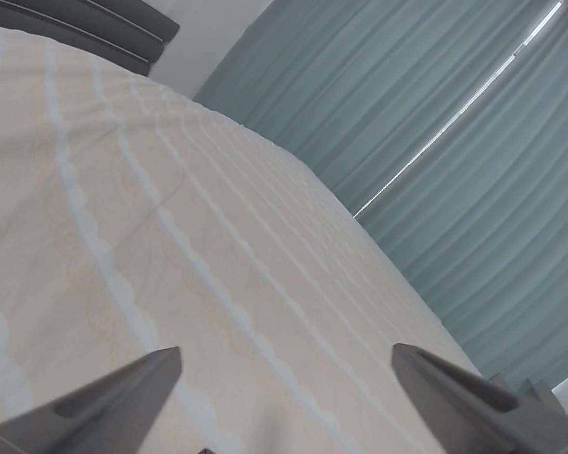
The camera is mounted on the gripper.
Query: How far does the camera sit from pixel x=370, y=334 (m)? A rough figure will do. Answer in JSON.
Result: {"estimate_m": 0.34}
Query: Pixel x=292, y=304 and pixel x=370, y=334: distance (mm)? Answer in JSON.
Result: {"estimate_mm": 163}
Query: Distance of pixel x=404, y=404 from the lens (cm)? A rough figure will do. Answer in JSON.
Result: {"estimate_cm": 26}
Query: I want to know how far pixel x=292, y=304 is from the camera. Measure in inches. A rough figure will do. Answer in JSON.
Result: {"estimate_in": 10}
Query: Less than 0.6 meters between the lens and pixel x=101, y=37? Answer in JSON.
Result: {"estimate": false}
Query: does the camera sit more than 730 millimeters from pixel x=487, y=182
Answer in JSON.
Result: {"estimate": true}
